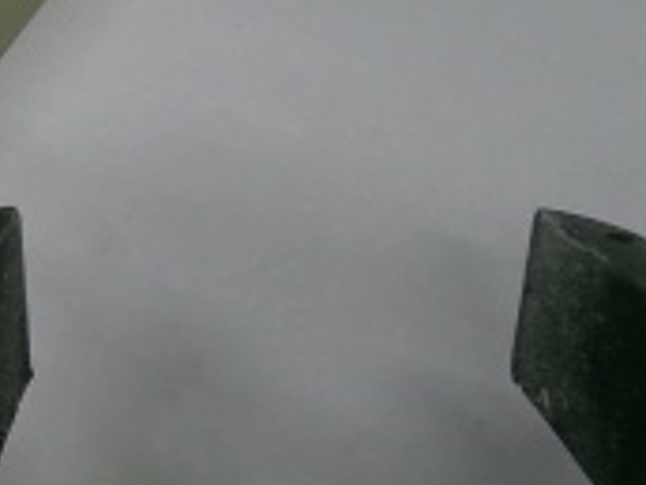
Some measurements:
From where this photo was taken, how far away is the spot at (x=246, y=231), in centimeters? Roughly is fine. About 13 cm
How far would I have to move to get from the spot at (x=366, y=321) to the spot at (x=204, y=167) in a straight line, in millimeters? About 40 mm
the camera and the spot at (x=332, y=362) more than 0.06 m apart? Yep
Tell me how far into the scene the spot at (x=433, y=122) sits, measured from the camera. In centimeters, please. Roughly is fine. About 15 cm
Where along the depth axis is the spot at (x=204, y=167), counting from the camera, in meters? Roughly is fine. About 0.14 m
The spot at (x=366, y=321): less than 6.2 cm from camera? Nope
